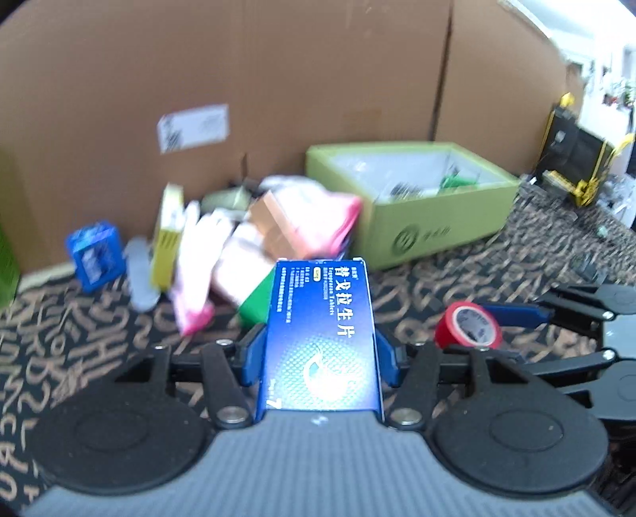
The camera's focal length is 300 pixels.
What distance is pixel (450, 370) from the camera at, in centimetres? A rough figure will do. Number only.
8
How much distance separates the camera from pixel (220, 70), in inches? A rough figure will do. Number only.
11
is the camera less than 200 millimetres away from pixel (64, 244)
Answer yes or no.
No
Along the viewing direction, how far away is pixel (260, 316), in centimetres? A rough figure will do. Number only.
23
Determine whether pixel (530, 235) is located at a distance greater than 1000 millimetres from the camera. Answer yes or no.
No
